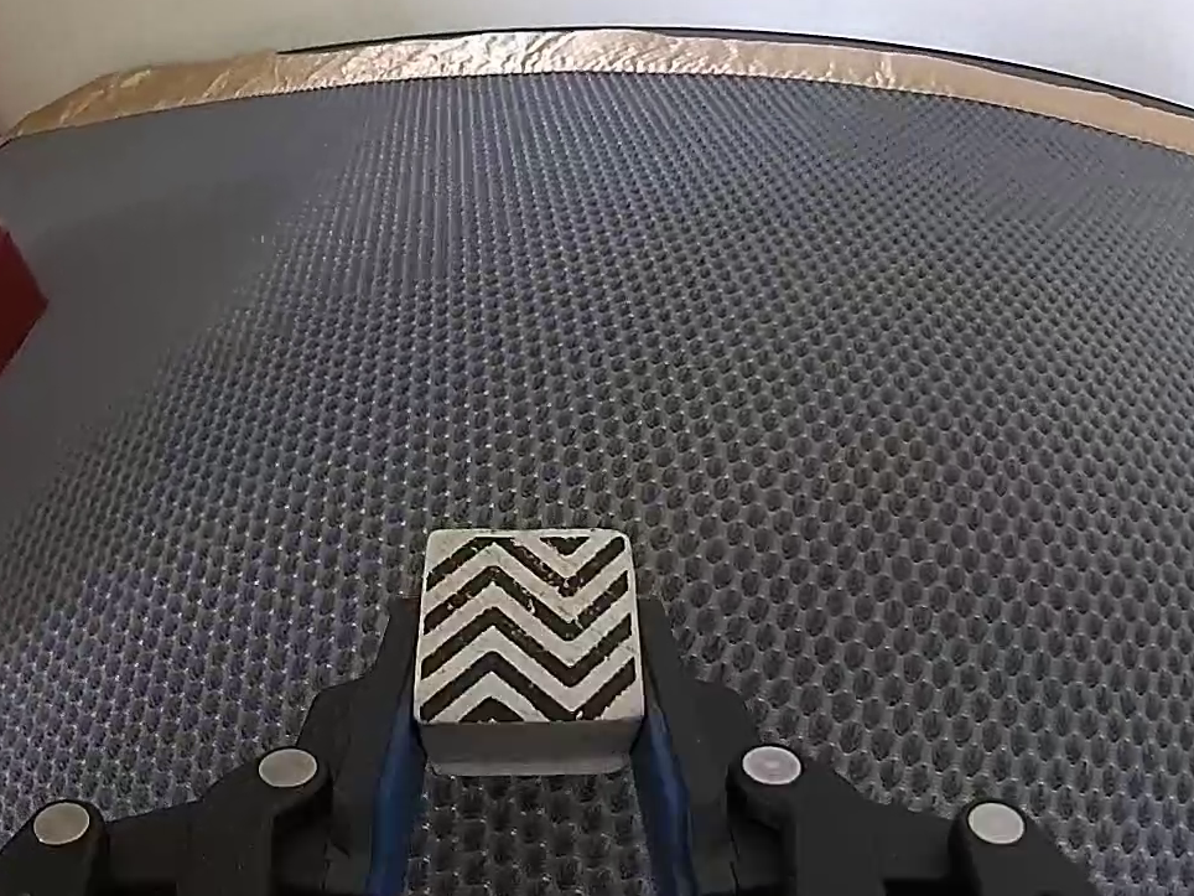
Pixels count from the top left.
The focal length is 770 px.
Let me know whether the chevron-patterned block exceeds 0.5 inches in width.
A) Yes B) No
A
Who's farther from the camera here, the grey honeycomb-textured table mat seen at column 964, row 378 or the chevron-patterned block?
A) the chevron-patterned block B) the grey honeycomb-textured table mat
B
